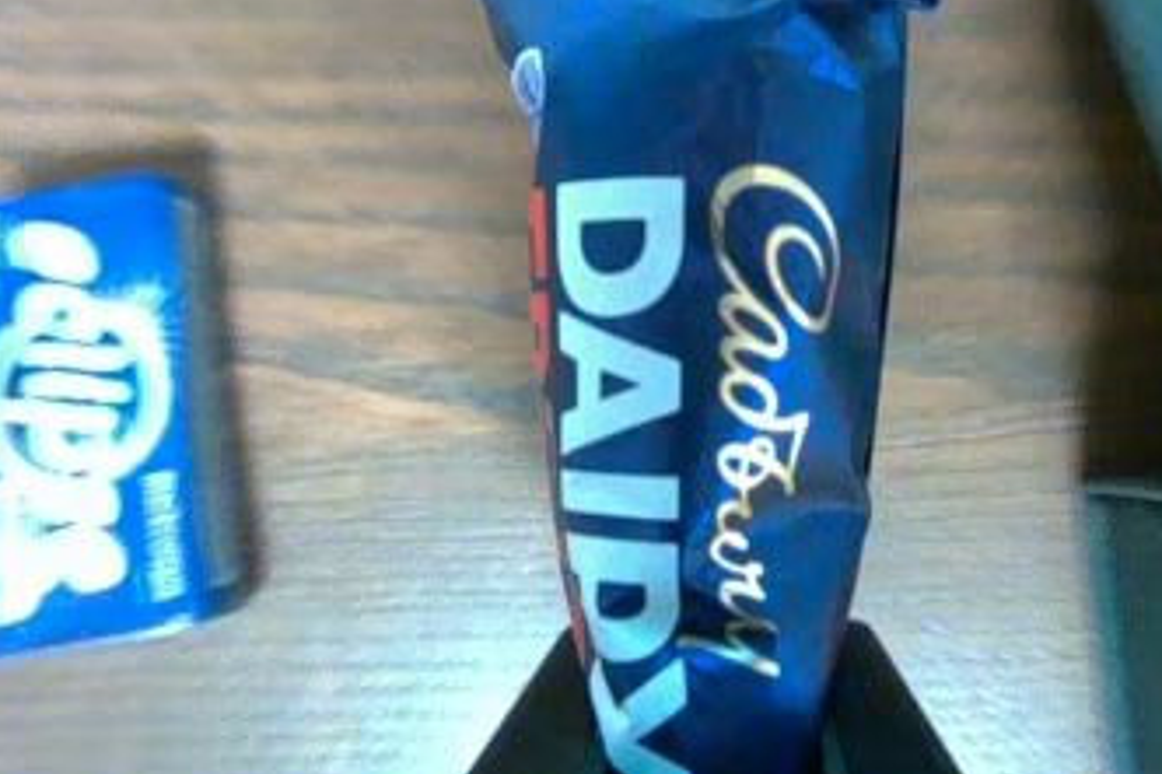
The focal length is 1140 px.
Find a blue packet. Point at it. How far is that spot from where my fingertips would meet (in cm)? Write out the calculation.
Where the fingertips would meet: pixel (693, 684), depth ~ 9.5 cm
Blue packet: pixel (103, 492), depth ~ 18.6 cm
Forward = object depth - fingertip depth = 18.6 - 9.5 = 9.1 cm
Right of the fingertips ~ -9.8 cm
Down from the fingertips ~ 0.1 cm
Distance = sqrt(forward**2 + right**2 + down**2) = sqrt(9.1**2 + (-9.8)**2 + 0.1**2) = 13.4 cm
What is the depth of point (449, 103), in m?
0.219
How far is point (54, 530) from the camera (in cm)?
18.5
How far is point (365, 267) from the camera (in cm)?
21.4
